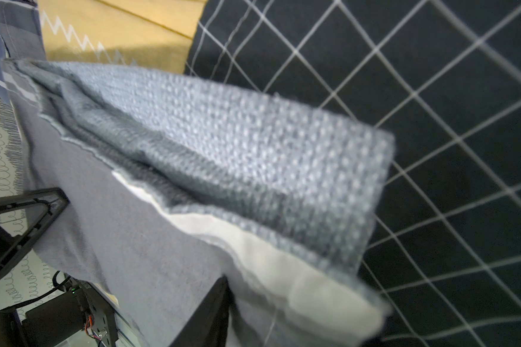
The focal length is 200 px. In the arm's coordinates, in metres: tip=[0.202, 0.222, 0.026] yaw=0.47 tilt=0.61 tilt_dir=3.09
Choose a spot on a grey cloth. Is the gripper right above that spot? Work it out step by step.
Grey cloth: pixel (229, 128)
Spot straight below the gripper: (274, 288)
Error right in the picture ≈ 0.003 m
Error up in the picture ≈ 0.068 m
Picture right, in the arm's axes = (cos(yaw), sin(yaw)) = (cos(0.47), sin(0.47)) = (0.892, 0.453)
Picture up, in the arm's axes = (-sin(yaw), cos(yaw)) = (-0.453, 0.892)
Move = error right × picture right + error up × picture up = 0.003 × (0.892, 0.453) + 0.068 × (-0.453, 0.892) = (-0.028, 0.062) m
New position = tip + move = (0.202, 0.222) + (-0.028, 0.062) = (0.174, 0.284) m
Distance to move = √((-0.028)² + 0.062²) = 0.068 m
Lined up (within 0.02 m)? 0.068 ≥ 0.02, so no
